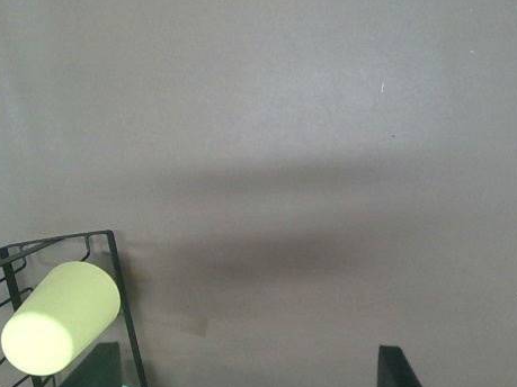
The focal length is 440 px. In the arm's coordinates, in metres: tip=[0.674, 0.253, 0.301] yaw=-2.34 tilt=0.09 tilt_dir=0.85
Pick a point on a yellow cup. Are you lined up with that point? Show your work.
Yellow cup: at (72, 306)
Where the gripper would land: (294, 218)
Gap right in the image ≈ -0.178 m
Gap up in the image ≈ -0.053 m
Image right, in the arm's axes = (cos(yaw), sin(yaw)) = (cos(-2.34), sin(-2.34)) = (-0.696, -0.718)
Image up, in the arm's axes = (-sin(yaw), cos(yaw)) = (0.718, -0.696)
Move = gap right × image right + gap up × image up = -0.178 × (-0.696, -0.718) + (-0.053) × (0.718, -0.696) = (0.086, 0.165) m
Target = tip + move = (0.674, 0.253) + (0.086, 0.165) = (0.760, 0.418) m
Distance to move = √(0.086² + 0.165²) = 0.186 m
Lined up (within 0.02 m)? 0.186 ≥ 0.02, so no
